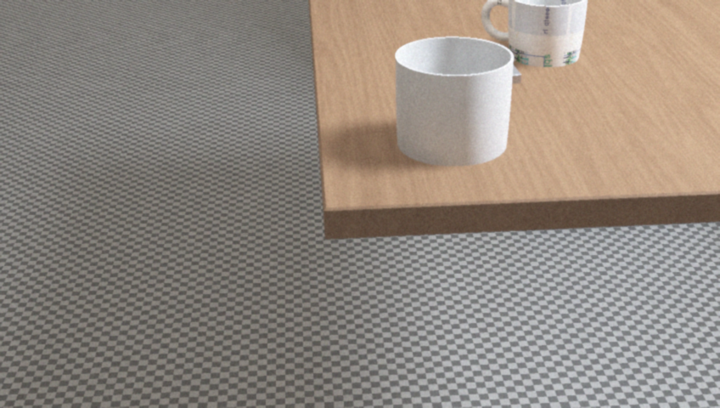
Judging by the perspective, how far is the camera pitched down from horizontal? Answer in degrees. 27
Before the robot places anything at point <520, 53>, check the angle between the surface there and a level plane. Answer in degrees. 84
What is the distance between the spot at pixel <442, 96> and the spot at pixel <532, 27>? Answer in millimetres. 282
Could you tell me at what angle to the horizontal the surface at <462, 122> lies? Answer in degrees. 89
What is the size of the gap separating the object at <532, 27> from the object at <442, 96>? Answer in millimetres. 177
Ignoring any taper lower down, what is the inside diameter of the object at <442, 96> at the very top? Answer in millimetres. 102
